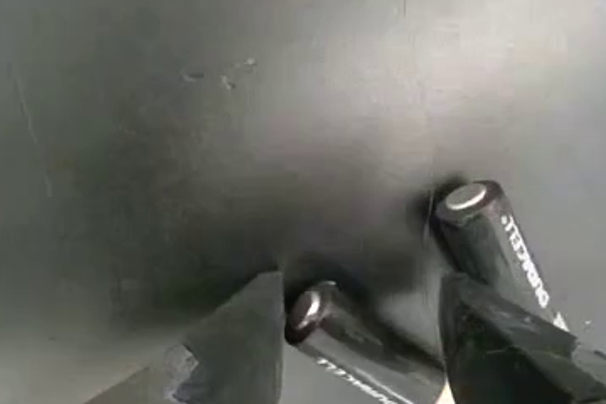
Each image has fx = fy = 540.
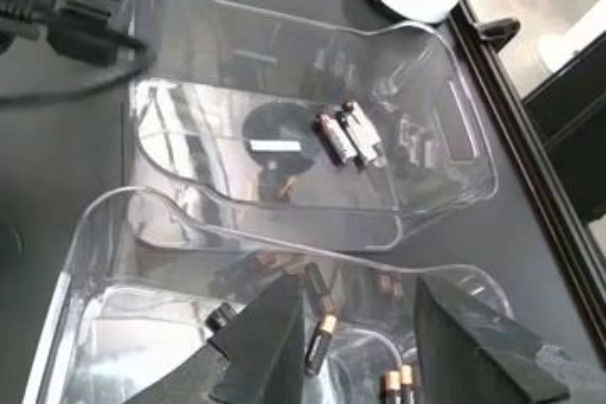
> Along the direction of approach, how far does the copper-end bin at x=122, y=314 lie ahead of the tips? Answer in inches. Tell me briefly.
Approx. 8 inches.
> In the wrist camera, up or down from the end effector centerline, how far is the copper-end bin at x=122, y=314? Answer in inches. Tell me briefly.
Roughly 5 inches down.
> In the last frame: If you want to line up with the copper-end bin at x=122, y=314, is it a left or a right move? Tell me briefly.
Easy: left.
